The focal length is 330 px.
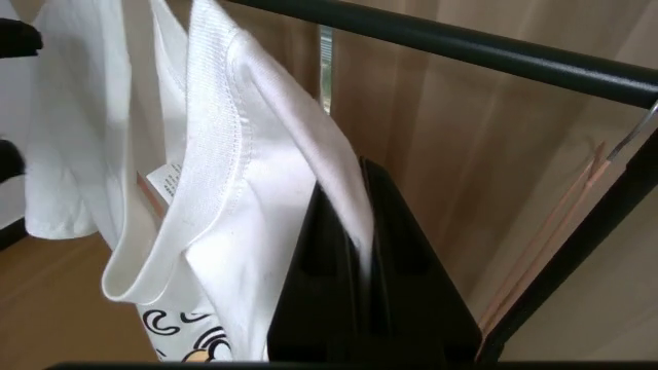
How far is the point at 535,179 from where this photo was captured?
488 mm

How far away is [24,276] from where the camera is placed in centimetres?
120.8

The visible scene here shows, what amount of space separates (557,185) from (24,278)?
5.459ft

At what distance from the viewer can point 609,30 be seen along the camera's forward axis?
339 mm

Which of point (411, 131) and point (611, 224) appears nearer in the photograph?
point (611, 224)

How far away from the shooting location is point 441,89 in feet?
1.602

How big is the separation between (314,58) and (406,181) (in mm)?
286

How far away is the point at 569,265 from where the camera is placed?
29.4 centimetres

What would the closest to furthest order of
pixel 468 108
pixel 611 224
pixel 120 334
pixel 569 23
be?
1. pixel 611 224
2. pixel 569 23
3. pixel 468 108
4. pixel 120 334

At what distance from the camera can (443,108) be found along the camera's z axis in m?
0.507

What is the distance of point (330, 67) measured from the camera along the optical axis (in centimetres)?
56.8

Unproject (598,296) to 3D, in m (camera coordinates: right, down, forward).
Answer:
(0.449, 0.188, 0.539)

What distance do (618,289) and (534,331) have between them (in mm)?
210

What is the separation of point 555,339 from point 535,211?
12.66 inches

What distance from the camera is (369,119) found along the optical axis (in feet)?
1.954

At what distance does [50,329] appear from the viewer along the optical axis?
1.121 meters

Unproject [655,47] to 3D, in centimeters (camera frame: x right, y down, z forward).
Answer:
(32.6, -13.4, 32.6)

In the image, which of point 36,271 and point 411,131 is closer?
point 411,131

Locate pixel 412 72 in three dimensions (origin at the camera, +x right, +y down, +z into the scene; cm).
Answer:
(12.8, -16.6, 49.5)

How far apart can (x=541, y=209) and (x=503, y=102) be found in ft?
0.598

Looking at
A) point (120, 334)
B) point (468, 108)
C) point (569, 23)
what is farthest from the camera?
point (120, 334)

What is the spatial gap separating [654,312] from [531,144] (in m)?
0.333

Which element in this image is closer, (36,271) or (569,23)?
(569,23)
